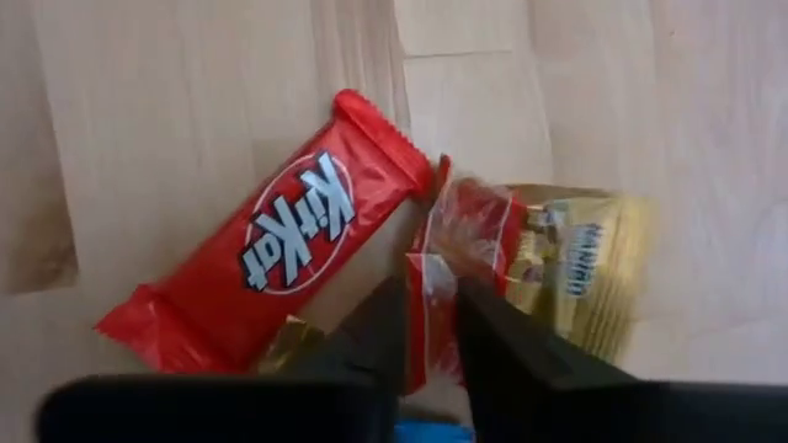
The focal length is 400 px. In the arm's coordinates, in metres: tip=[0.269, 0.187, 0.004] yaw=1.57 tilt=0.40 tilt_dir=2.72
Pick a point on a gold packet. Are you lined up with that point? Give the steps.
Gold packet: pixel (299, 336)
Where the gripper would land: (436, 291)
Error right in the picture ~ -0.037 m
Error up in the picture ~ -0.012 m
Picture right, in the arm's axes = (cos(yaw), sin(yaw)) = (cos(1.57), sin(1.57)) = (0.001, 1.000)
Picture up, in the arm's axes = (-sin(yaw), cos(yaw)) = (-1.000, 0.001)
Move = error right * picture right + error up * picture up = -0.037 * (0.001, 1.000) + (-0.012) * (-1.000, 0.001) = (0.012, -0.037) m
New position = tip + move = (0.269, 0.187) + (0.012, -0.037) = (0.281, 0.150) m
Length of the move = sqrt(0.012**2 + (-0.037)**2) = 0.039 m
Lined up (within 0.02 m)? 0.039 >= 0.02, so no
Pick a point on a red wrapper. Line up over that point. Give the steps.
Red wrapper: pixel (198, 321)
Where the gripper would land: (436, 291)
Error right in the picture ~ -0.061 m
Error up in the picture ~ -0.006 m
Picture right, in the arm's axes = (cos(yaw), sin(yaw)) = (cos(1.57), sin(1.57)) = (0.001, 1.000)
Picture up, in the arm's axes = (-sin(yaw), cos(yaw)) = (-1.000, 0.001)
Move = error right * picture right + error up * picture up = -0.061 * (0.001, 1.000) + (-0.006) * (-1.000, 0.001) = (0.006, -0.061) m
New position = tip + move = (0.269, 0.187) + (0.006, -0.061) = (0.275, 0.126) m
Length of the move = sqrt(0.006**2 + (-0.061)**2) = 0.061 m
Lined up already (within 0.02 m)? 0.061 >= 0.02, so no
